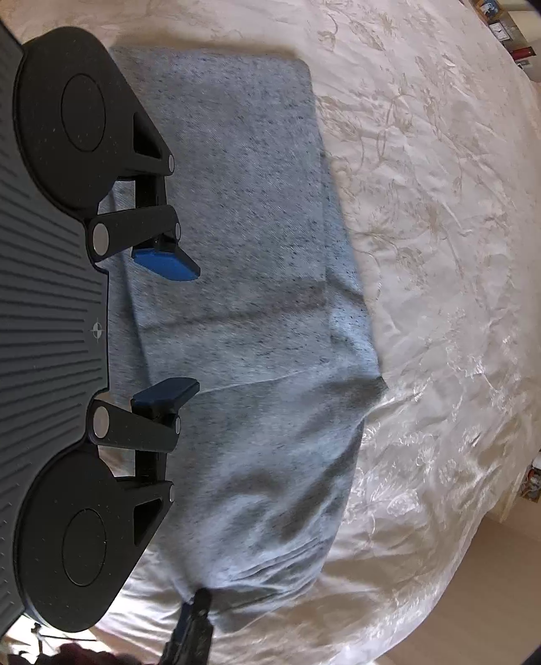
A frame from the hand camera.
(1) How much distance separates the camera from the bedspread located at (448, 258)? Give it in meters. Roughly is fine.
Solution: 0.33 m or so.
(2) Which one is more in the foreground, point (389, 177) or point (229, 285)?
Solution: Looks like point (229, 285).
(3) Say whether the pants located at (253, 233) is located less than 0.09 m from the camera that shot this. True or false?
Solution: false
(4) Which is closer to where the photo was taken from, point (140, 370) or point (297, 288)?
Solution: Point (140, 370) is closer to the camera.
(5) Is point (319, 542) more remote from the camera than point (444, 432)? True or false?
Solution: false
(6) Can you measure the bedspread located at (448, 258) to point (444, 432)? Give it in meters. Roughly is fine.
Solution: About 0.25 m.
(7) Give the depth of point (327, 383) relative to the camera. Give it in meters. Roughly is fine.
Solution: Its depth is about 0.27 m.
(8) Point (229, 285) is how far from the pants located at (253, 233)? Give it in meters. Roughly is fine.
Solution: 0.04 m or so.
